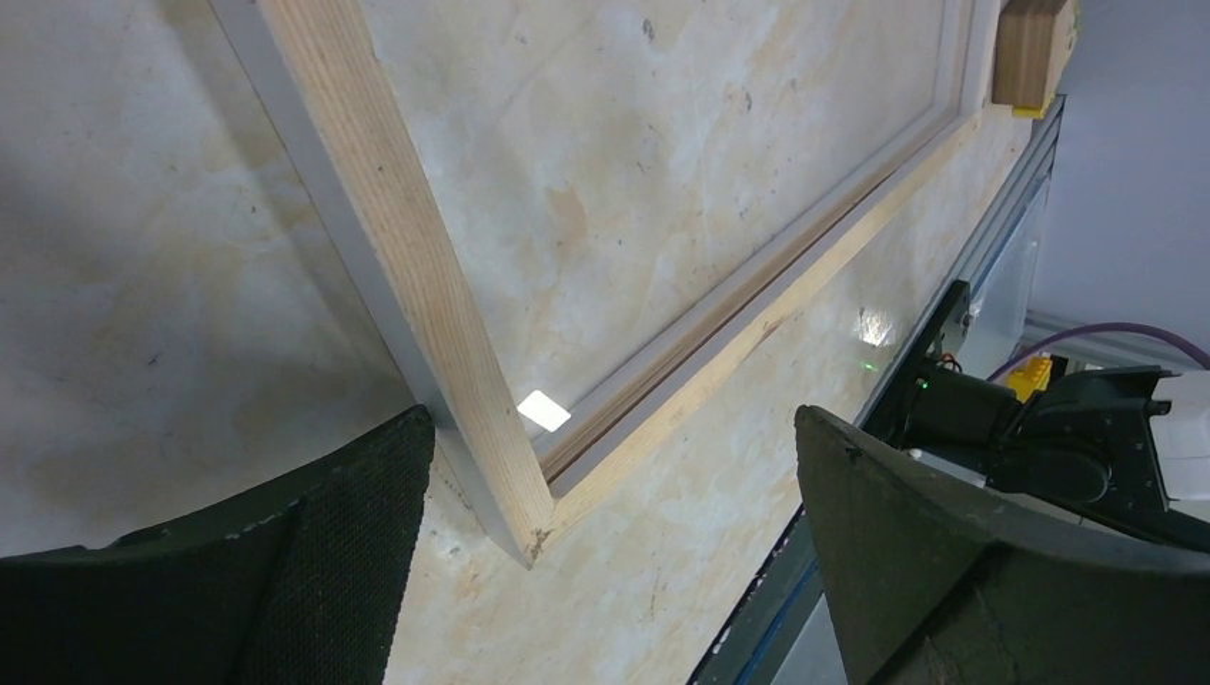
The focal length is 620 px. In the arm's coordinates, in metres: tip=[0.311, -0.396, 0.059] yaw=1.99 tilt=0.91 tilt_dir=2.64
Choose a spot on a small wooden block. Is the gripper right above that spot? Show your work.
Small wooden block: at (1035, 36)
Spot straight below the gripper: (515, 375)
Error right in the image ~ 0.369 m
Error up in the image ~ 0.113 m
Image right, in the arm's axes = (cos(yaw), sin(yaw)) = (cos(1.99), sin(1.99)) = (-0.407, 0.913)
Image up, in the arm's axes = (-sin(yaw), cos(yaw)) = (-0.913, -0.407)
Move = error right * image right + error up * image up = 0.369 * (-0.407, 0.913) + 0.113 * (-0.913, -0.407) = (-0.253, 0.291) m
Goal = tip + move = (0.311, -0.396) + (-0.253, 0.291) = (0.058, -0.105) m
Distance to move = sqrt((-0.253)**2 + 0.291**2) = 0.386 m
Lined up (within 0.02 m)? 0.386 >= 0.02, so no
